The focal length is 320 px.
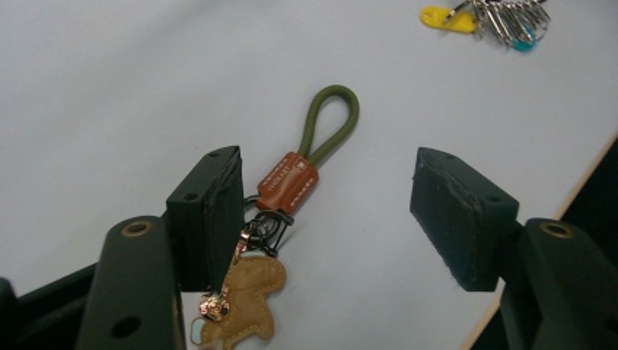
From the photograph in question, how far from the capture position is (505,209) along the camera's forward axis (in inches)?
2.91

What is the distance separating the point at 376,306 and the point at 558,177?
15.8 cm

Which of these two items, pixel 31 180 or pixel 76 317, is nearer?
pixel 76 317

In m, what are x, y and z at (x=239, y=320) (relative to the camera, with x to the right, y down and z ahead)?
(-0.034, 0.073, 0.158)

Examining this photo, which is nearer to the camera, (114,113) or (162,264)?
(162,264)

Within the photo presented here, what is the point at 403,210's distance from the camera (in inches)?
7.70

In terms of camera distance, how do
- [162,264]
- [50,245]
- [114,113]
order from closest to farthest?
[162,264] < [50,245] < [114,113]

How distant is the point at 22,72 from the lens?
0.21m

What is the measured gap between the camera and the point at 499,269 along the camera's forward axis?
3.06 inches

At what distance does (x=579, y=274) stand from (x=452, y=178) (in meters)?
0.04

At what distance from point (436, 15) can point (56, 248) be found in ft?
1.01

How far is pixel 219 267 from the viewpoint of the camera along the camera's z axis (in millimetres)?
85

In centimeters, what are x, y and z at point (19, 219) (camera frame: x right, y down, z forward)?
(-15.8, 2.5, 17.2)

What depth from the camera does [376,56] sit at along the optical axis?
9.43 inches

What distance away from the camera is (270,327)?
0.16 m

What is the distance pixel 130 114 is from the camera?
7.97 inches

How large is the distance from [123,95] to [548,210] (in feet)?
0.95

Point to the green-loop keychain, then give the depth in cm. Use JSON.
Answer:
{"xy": [292, 181], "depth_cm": 18.4}
